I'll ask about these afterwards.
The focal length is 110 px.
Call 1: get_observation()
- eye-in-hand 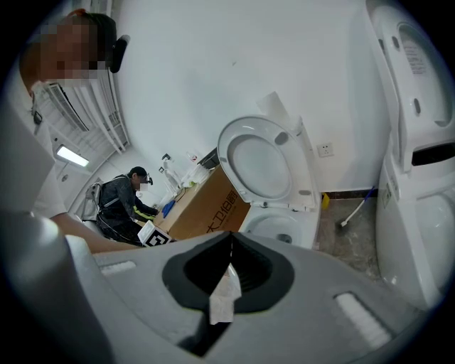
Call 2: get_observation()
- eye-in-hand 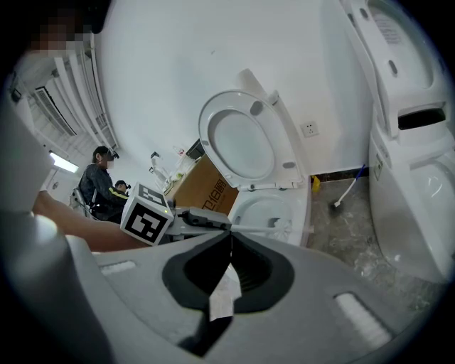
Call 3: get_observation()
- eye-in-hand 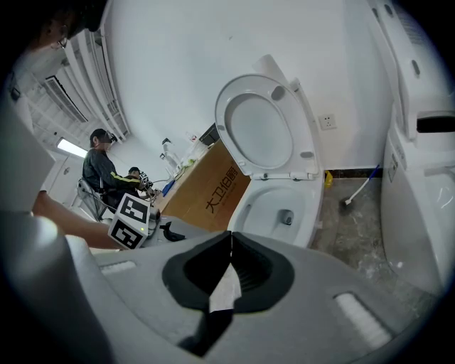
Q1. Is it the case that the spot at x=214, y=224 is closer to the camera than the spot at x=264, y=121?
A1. No

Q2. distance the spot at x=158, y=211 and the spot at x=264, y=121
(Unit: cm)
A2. Roughly 39.6 centimetres

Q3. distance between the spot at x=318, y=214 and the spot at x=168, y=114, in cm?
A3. Roughly 154.9 centimetres

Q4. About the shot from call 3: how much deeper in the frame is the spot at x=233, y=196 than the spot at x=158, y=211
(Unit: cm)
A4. Roughly 56.0 centimetres

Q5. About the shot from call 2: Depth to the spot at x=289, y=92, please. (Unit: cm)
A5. Roughly 39.1 centimetres

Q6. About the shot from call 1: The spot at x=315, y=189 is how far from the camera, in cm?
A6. Roughly 31.8 centimetres

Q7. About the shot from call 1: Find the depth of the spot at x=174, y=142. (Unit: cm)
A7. Roughly 122.2 centimetres

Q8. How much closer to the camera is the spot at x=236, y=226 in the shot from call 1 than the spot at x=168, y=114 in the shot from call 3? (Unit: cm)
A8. 27.2 centimetres

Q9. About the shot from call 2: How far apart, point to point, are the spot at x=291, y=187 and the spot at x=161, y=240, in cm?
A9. Roughly 42.5 centimetres

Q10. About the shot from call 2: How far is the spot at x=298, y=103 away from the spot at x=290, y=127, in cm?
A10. Roughly 26.6 centimetres

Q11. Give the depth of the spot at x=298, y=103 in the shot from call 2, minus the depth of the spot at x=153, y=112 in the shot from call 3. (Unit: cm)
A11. -74.1 centimetres

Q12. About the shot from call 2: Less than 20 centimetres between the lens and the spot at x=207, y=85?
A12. No

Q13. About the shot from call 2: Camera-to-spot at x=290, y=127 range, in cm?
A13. Roughly 30.7 centimetres

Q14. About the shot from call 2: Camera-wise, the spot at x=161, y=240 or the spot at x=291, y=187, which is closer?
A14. The spot at x=161, y=240

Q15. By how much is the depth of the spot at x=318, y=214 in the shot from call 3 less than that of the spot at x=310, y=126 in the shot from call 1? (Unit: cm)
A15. 14.2 centimetres

